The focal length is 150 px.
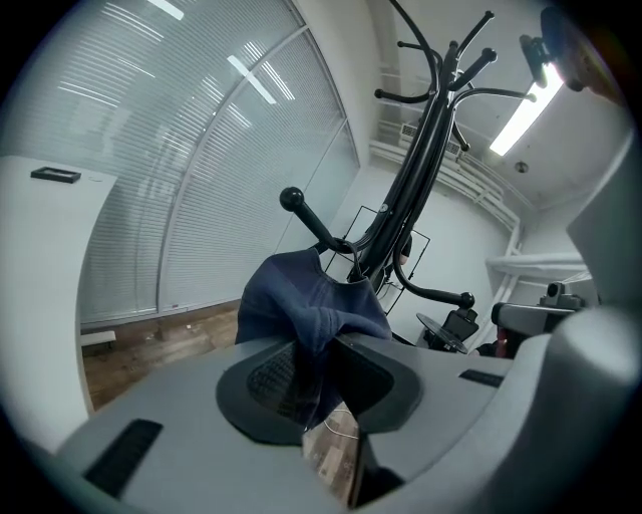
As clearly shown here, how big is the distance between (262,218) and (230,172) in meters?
0.464

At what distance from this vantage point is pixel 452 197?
5.892 ft

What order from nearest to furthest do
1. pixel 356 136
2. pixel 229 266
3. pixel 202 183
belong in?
1. pixel 202 183
2. pixel 229 266
3. pixel 356 136

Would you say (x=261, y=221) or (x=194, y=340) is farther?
(x=261, y=221)

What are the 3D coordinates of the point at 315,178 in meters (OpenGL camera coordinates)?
(-0.032, 0.827, -1.476)

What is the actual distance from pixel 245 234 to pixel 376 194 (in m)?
1.984

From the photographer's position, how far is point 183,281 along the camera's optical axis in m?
0.816

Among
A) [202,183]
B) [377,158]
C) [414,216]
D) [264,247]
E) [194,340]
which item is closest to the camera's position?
[414,216]

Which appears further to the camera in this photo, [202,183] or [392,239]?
[202,183]

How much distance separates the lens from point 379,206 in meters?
2.148

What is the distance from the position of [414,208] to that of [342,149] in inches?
73.67

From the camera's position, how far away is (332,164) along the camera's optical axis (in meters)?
1.587

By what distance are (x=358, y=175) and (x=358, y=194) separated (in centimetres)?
34.6

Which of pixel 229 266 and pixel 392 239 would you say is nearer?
pixel 392 239

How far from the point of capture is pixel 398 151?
1792 millimetres

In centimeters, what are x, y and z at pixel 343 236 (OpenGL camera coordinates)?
(38.6, 32.1, -229.8)

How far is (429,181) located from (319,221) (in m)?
0.155

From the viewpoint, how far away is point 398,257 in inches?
6.88

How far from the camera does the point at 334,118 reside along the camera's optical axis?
1198mm

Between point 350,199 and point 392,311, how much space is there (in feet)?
6.014

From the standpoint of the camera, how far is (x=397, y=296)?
1.962m

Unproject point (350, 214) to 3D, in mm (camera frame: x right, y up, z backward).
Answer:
(499, 668, -2278)

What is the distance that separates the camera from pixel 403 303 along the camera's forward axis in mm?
1967
